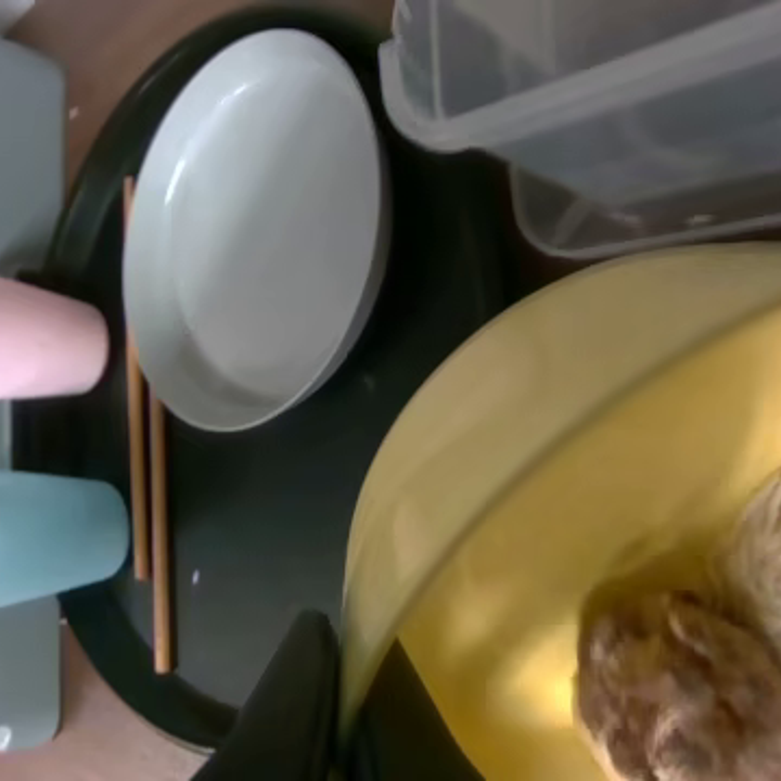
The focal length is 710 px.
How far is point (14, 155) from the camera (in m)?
0.489
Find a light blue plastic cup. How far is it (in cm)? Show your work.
Position in the image: (31, 528)
Endpoints: (33, 474), (33, 597)
Apparent size = 597 - 474 = 123 px
Real size ≈ 6.6 cm
Depth = focal length × real size / apparent size = 710 × 6.6 / 123 = 38.1 cm
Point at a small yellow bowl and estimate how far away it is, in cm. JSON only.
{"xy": [552, 402], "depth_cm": 8.1}
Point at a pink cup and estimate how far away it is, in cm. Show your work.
Position in the image: (16, 337)
Endpoints: (18, 283), (18, 398)
Apparent size = 398 - 283 = 115 px
Real size ≈ 6.6 cm
Depth = focal length × real size / apparent size = 710 × 6.6 / 115 = 40.7 cm
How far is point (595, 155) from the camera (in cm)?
17.6
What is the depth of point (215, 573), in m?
0.359
